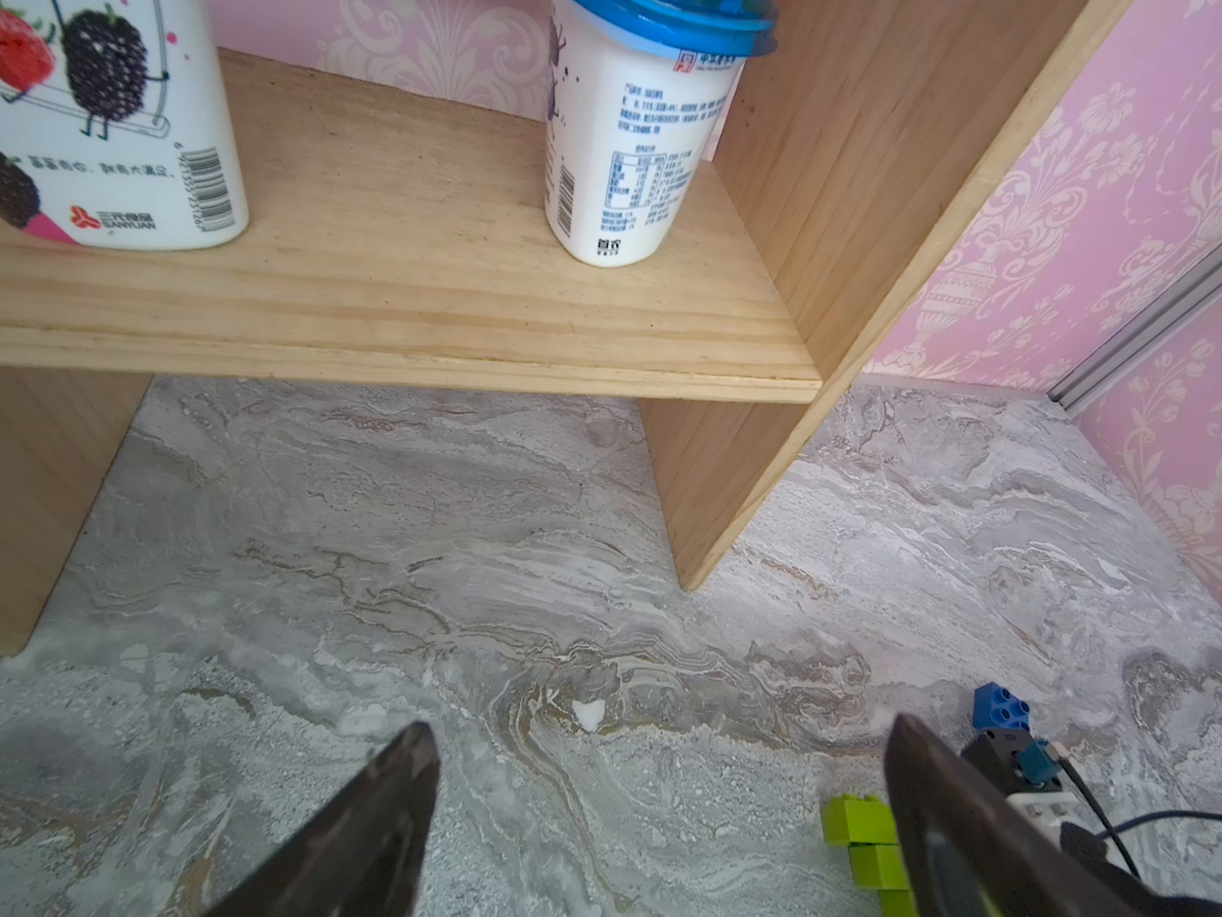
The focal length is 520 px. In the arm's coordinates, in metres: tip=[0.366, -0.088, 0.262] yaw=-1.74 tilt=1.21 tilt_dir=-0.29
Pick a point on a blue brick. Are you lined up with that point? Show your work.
Blue brick: at (1003, 711)
Where the gripper would land if lowered vertically: (522, 868)
Offset right in the picture ≈ 0.344 m
Offset up in the picture ≈ 0.094 m
Picture right, in the arm's axes = (cos(yaw), sin(yaw)) = (cos(-1.74), sin(-1.74)) = (-0.168, -0.986)
Picture up, in the arm's axes = (-sin(yaw), cos(yaw)) = (0.986, -0.168)
Move = offset right × picture right + offset up × picture up = 0.344 × (-0.168, -0.986) + 0.094 × (0.986, -0.168) = (0.035, -0.355) m
New position = tip + move = (0.366, -0.088) + (0.035, -0.355) = (0.401, -0.443) m
Length of the move = √(0.035² + (-0.355)²) = 0.357 m
Lined up (within 0.02 m)? 0.357 ≥ 0.02, so no
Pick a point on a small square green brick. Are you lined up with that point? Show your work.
Small square green brick: at (876, 861)
Where the gripper would land if lowered vertically: (522, 868)
Offset right in the picture ≈ 0.200 m
Offset up in the picture ≈ 0.004 m
Picture right, in the arm's axes = (cos(yaw), sin(yaw)) = (cos(-1.74), sin(-1.74)) = (-0.168, -0.986)
Picture up, in the arm's axes = (-sin(yaw), cos(yaw)) = (0.986, -0.168)
Move = offset right × picture right + offset up × picture up = 0.200 × (-0.168, -0.986) + 0.004 × (0.986, -0.168) = (-0.030, -0.198) m
New position = tip + move = (0.366, -0.088) + (-0.030, -0.198) = (0.336, -0.286) m
Length of the move = √((-0.030)² + (-0.198)²) = 0.200 m
Lined up (within 0.02 m)? 0.200 ≥ 0.02, so no
